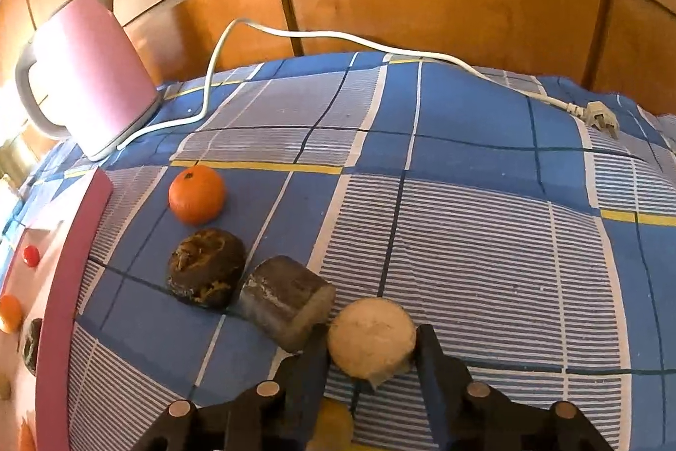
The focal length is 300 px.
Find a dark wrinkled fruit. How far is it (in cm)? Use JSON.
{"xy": [206, 264], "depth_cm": 13.4}
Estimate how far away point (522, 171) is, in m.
0.186
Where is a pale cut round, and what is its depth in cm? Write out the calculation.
Position in the image: (372, 337)
Opposite edges: (333, 360), (411, 320)
Size in the image = sqrt((411 - 333)^2 + (360 - 320)^2) = 88 px
Physical size ≈ 3.3 cm
Distance from the camera = focal length * physical size / size in the image = 300 * 3.3 / 88 = 11.2 cm
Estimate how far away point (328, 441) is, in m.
0.092
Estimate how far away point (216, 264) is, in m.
0.136
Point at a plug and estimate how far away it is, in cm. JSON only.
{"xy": [599, 117], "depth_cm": 19.5}
